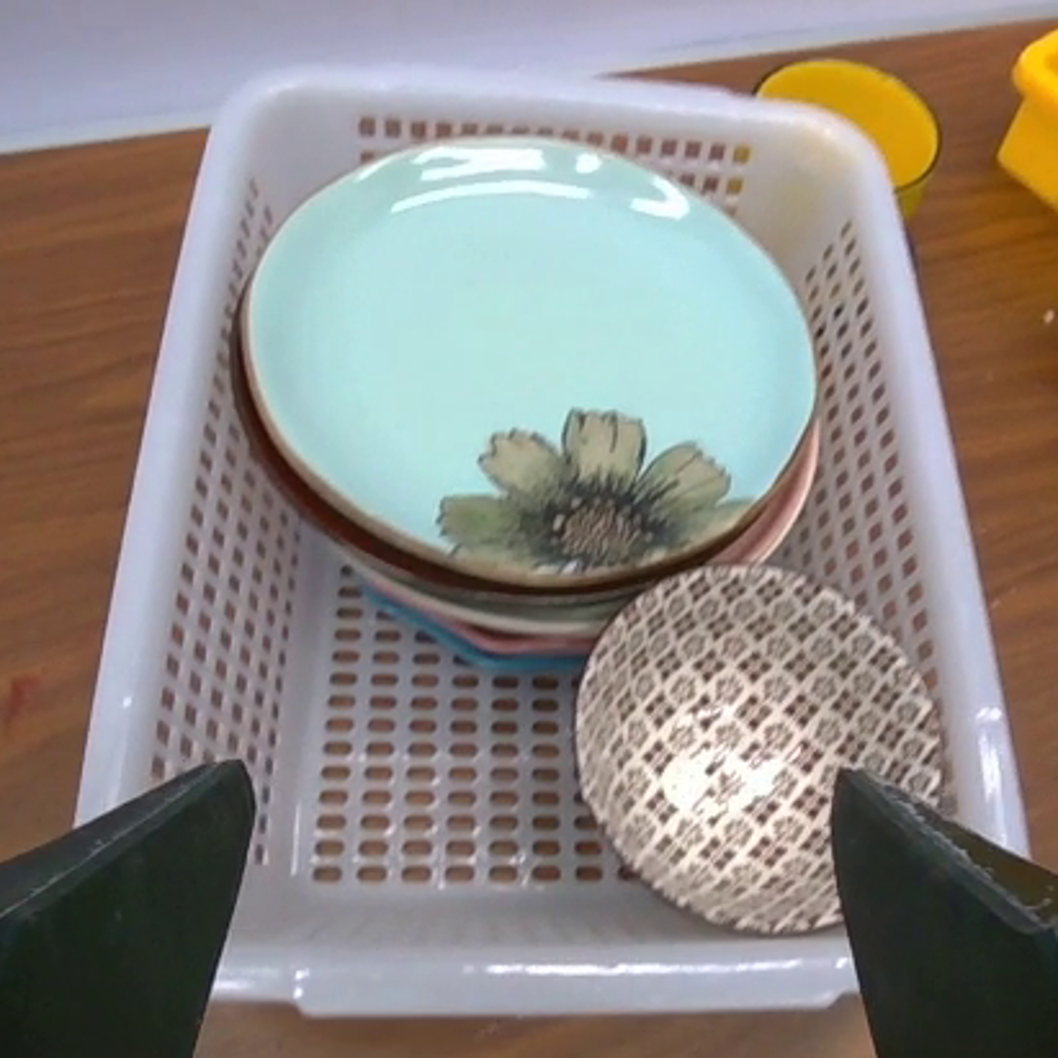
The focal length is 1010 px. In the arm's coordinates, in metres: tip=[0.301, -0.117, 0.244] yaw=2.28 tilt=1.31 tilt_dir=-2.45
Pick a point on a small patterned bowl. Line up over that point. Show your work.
Small patterned bowl: pixel (740, 683)
Where the gripper would land: (516, 940)
Offset right in the image ≈ 0.078 m
Offset up in the image ≈ 0.097 m
Image right, in the arm's axes = (cos(yaw), sin(yaw)) = (cos(2.28), sin(2.28)) = (-0.651, 0.759)
Image up, in the arm's axes = (-sin(yaw), cos(yaw)) = (-0.759, -0.651)
Move = offset right × image right + offset up × image up = 0.078 × (-0.651, 0.759) + 0.097 × (-0.759, -0.651) = (-0.124, -0.004) m
Goal = tip + move = (0.301, -0.117) + (-0.124, -0.004) = (0.177, -0.121) m
Length of the move = √((-0.124)² + (-0.004)²) = 0.124 m
Lined up before moving (within 0.02 m)? 0.124 ≥ 0.02, so no
